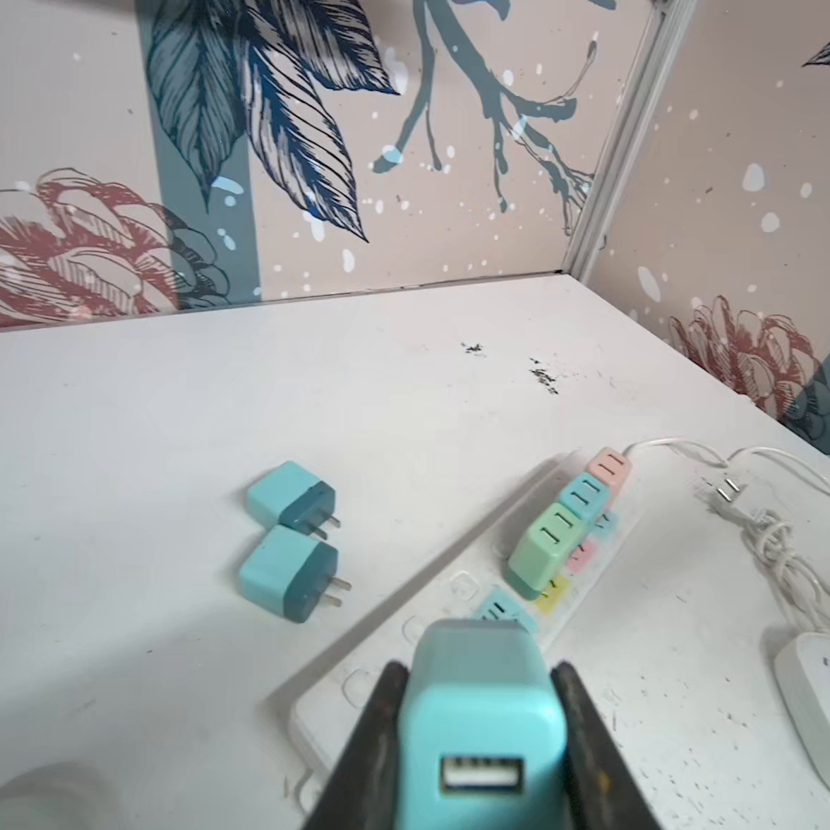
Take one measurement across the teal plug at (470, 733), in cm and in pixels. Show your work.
Physical span ≈ 2.5 cm
Edges: (399, 732), (566, 735)
Apparent span = √((566 − 399)² + (735 − 732)²) = 167 px
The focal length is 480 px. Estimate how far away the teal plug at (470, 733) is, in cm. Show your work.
Depth = focal length × physical span / apparent span = 480 × 2.5 / 167 = 7.2 cm
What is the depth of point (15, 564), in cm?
27.3
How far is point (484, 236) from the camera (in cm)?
74.6
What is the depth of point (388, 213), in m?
0.625
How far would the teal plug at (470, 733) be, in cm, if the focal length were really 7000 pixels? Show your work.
Depth = focal length × physical span / apparent span = 7000 × 2.5 / 167 = 104.8 cm
